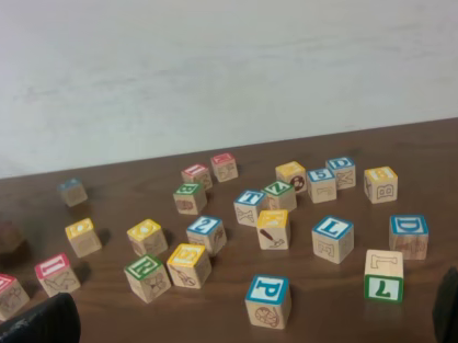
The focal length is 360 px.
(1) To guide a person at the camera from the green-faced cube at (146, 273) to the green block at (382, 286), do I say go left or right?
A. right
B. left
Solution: A
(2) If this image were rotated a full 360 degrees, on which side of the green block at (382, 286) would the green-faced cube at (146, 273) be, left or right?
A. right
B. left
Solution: B
